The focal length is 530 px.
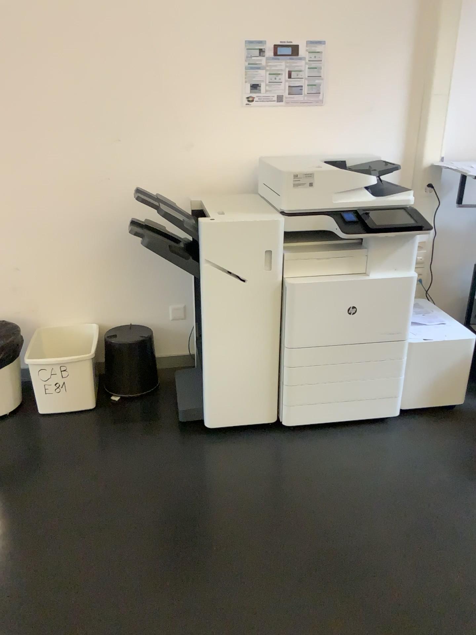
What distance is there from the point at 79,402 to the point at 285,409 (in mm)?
1025

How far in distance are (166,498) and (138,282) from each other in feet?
4.02

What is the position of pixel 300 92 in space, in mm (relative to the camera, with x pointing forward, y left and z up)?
(2648, -316, 1097)

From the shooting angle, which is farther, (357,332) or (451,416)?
(451,416)

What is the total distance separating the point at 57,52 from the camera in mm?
2389

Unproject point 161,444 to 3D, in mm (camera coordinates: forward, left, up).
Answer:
(2395, 344, -605)

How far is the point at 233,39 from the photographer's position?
2510mm

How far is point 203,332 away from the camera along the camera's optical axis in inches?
88.9

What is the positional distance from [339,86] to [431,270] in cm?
125

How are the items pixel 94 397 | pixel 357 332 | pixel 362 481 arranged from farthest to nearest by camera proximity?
pixel 94 397 > pixel 357 332 > pixel 362 481

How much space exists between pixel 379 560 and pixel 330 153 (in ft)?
6.37

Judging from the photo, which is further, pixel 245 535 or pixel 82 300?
pixel 82 300

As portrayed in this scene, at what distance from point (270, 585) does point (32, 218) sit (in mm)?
1987

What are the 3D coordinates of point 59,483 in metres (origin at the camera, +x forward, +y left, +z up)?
(2.14, 0.72, -0.70)

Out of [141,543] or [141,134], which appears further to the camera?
[141,134]

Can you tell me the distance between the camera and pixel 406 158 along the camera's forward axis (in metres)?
2.87

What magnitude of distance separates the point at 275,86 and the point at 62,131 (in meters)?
1.06

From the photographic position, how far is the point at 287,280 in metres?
2.20

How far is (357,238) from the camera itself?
2277 millimetres

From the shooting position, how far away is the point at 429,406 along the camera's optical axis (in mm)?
2607

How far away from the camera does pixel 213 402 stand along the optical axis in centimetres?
239

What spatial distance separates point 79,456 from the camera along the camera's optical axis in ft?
7.56

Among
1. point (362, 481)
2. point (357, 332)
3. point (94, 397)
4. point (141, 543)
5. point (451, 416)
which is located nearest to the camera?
point (141, 543)
